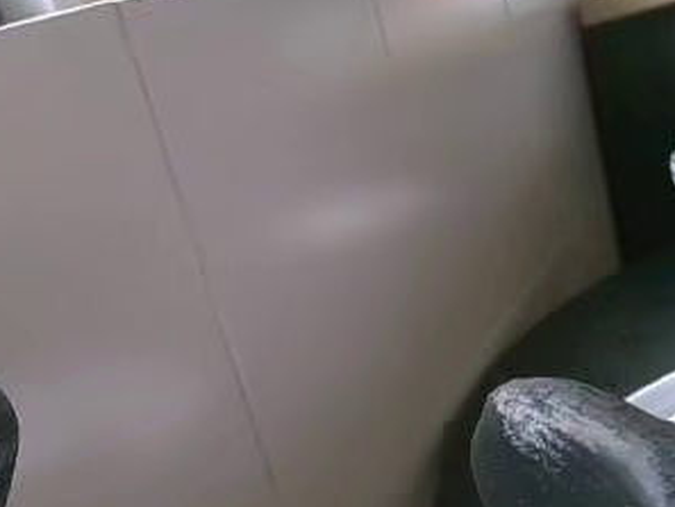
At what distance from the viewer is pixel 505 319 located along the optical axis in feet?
1.982

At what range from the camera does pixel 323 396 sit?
0.403 meters

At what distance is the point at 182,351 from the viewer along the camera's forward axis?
324 millimetres

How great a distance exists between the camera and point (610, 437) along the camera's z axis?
0.082 meters

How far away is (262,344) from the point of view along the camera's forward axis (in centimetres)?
36.7

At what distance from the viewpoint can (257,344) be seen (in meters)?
0.365

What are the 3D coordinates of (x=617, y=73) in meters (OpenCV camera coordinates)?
(0.228, -0.148, 0.822)

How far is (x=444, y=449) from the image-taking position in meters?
0.494

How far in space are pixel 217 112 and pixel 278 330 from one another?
0.091 meters

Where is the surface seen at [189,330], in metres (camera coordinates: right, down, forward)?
(-0.053, 0.028, 0.329)

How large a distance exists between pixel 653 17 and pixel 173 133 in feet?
1.884

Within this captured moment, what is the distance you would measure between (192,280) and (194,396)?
0.138 feet

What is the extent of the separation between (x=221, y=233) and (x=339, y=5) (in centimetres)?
15.7

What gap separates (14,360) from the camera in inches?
10.01

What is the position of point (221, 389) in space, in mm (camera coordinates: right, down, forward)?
(-44, 51, 341)

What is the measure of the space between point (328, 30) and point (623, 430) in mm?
381

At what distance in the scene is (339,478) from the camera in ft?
1.328

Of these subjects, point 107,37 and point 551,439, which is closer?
point 551,439

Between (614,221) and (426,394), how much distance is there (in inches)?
17.09
